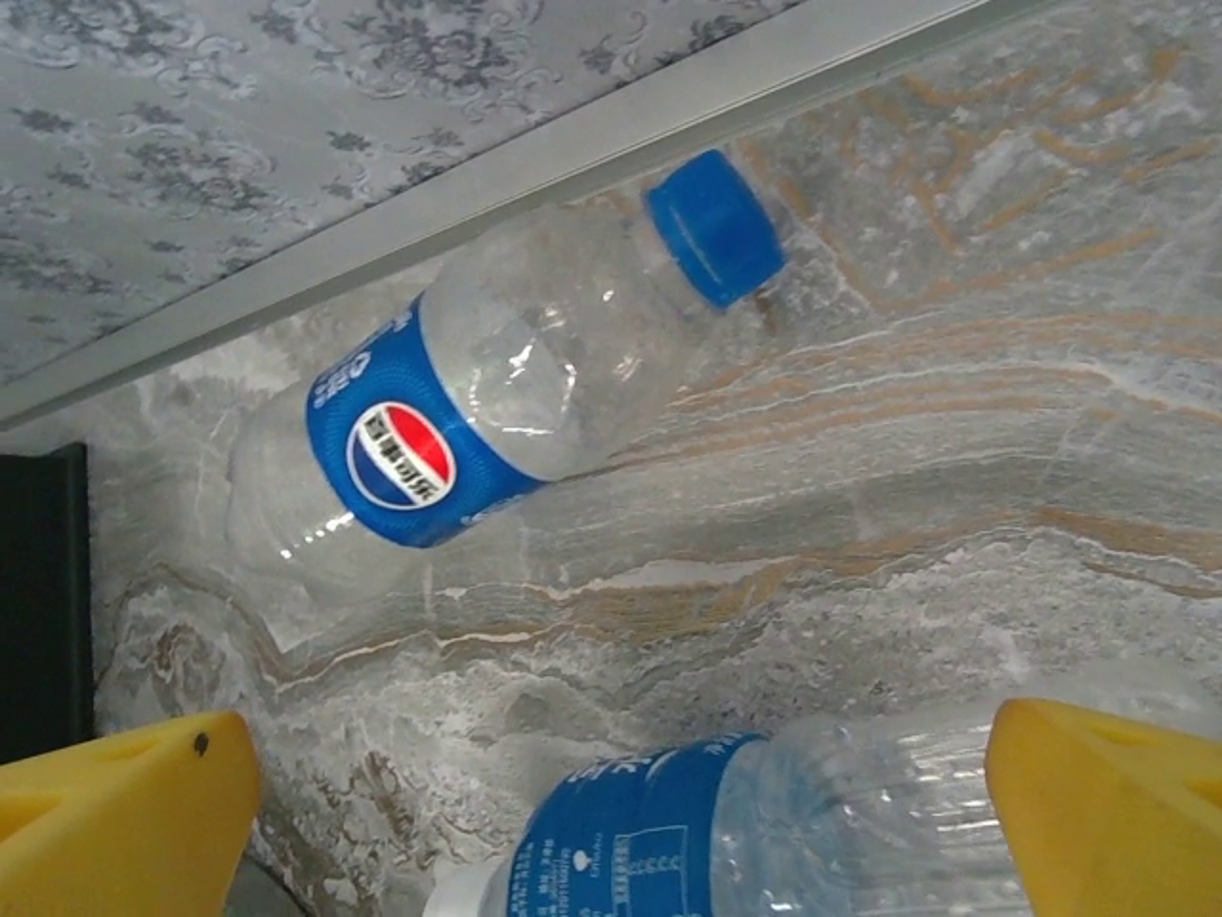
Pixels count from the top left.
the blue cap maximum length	3.0 cm
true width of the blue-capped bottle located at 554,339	5.3 cm
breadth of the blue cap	2.0 cm
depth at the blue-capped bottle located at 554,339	15.6 cm
